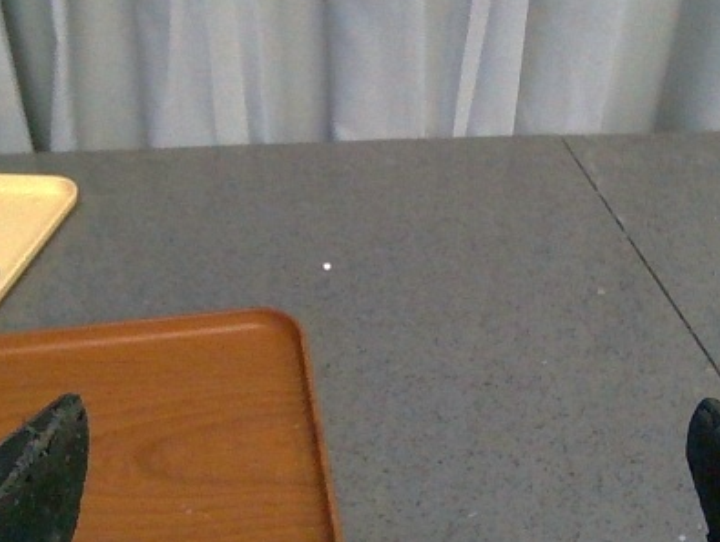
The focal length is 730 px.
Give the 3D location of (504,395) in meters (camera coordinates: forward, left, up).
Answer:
(0.439, -0.086, -0.074)

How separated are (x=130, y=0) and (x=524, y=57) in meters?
0.36

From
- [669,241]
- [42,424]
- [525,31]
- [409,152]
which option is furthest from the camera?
[409,152]

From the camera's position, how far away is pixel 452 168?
0.68 meters

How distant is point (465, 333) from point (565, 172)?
0.26 meters

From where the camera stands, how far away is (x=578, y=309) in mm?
509

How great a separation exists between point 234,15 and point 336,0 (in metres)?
0.09

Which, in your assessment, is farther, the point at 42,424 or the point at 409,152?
the point at 409,152

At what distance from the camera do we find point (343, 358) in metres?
0.46

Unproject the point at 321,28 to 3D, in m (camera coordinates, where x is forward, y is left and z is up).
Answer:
(0.671, 0.036, 0.226)

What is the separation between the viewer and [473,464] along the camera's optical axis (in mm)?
397

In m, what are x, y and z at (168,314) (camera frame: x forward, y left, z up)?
(0.498, 0.132, -0.030)

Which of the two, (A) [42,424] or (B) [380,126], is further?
(B) [380,126]

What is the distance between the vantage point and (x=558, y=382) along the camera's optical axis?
44.9 centimetres

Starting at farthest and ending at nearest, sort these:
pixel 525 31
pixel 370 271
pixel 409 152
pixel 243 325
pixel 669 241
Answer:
1. pixel 409 152
2. pixel 525 31
3. pixel 669 241
4. pixel 370 271
5. pixel 243 325

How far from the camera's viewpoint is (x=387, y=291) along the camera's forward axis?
0.52m

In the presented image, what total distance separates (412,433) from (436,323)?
10.0 cm

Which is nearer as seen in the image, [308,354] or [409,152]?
[308,354]

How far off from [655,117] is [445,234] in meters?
0.34

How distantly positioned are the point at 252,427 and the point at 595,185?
15.84 inches

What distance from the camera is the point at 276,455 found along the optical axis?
15.60 inches

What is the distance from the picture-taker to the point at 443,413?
1.397 feet

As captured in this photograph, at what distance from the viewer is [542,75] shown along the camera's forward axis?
695mm
